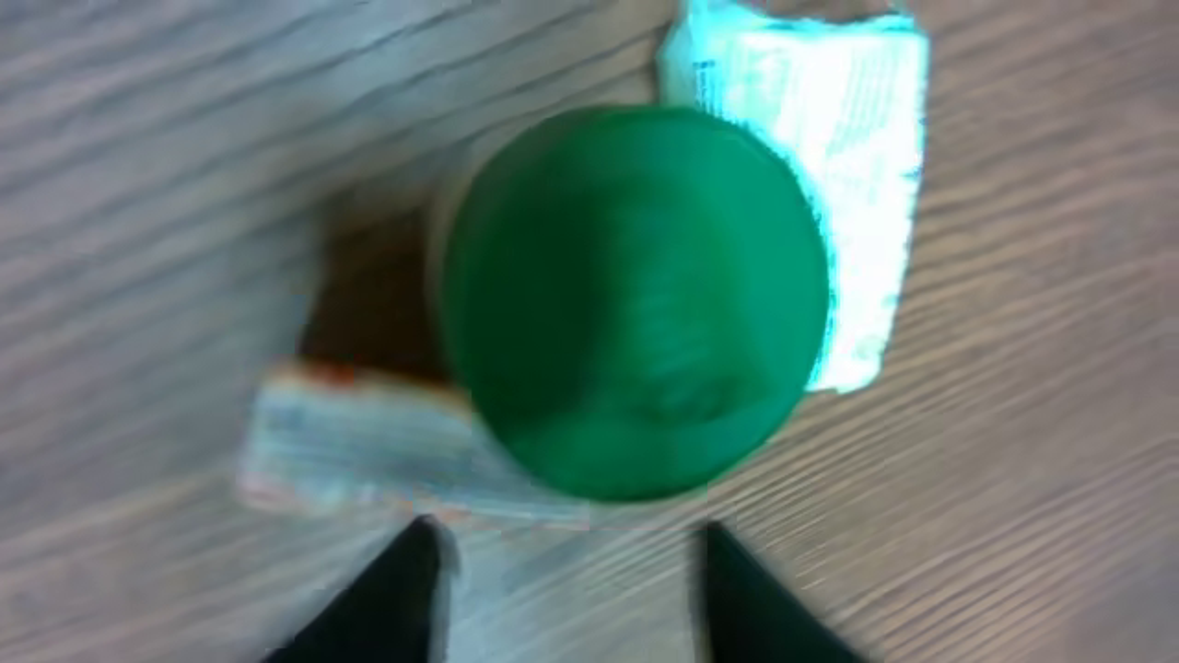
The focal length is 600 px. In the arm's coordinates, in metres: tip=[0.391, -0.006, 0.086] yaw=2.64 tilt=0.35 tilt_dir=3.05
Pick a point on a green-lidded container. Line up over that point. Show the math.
Green-lidded container: pixel (636, 291)
Spot straight below the gripper: (567, 518)
Gap right in the picture ≈ 0.010 m
Gap up in the picture ≈ 0.041 m
Picture right, in the arm's axes = (cos(yaw), sin(yaw)) = (cos(2.64), sin(2.64)) = (-0.877, 0.481)
Picture up, in the arm's axes = (-sin(yaw), cos(yaw)) = (-0.481, -0.877)
Move = gap right × picture right + gap up × picture up = 0.010 × (-0.877, 0.481) + 0.041 × (-0.481, -0.877) = (-0.028, -0.031) m
Target = tip + move = (0.391, -0.006) + (-0.028, -0.031) = (0.363, -0.037) m
Length of the move = √((-0.028)² + (-0.031)²) = 0.042 m
Lined up before moving (within 0.02 m)? 0.042 ≥ 0.02, so no
